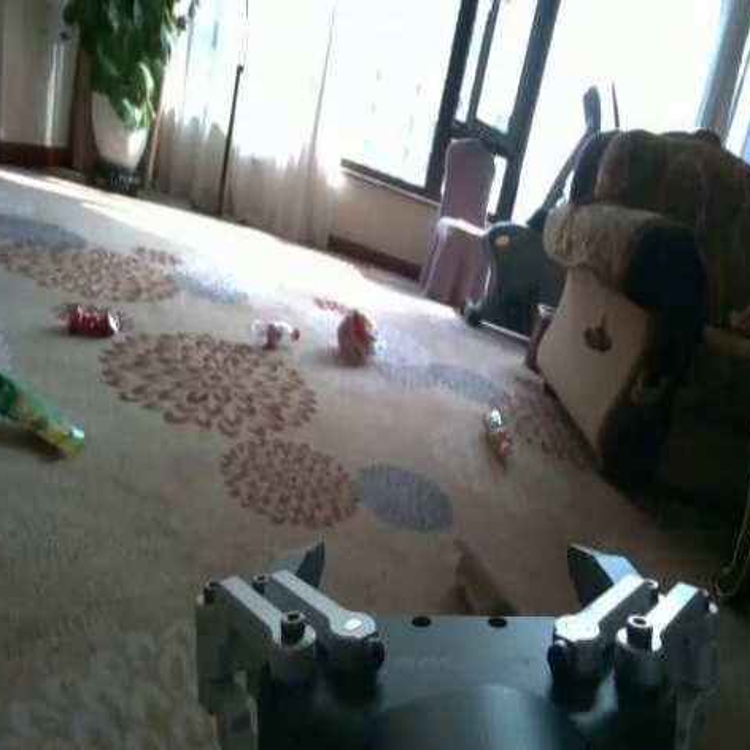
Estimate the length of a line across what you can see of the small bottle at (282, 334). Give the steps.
Actual size ≈ 16.8 cm
Edges: (253, 334), (299, 334)
Size in the image = 299 - 253 = 46 px
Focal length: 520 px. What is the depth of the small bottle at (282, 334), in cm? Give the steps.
Distance = focal length · actual size / size in the image = 520 · 16.8 / 46 = 189.9 cm
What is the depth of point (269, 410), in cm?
137.4
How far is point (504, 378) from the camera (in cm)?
240.1
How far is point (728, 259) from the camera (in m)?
2.108
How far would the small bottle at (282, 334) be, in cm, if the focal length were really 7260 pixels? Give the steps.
Distance = focal length · actual size / size in the image = 7260 · 16.8 / 46 = 2651.5 cm
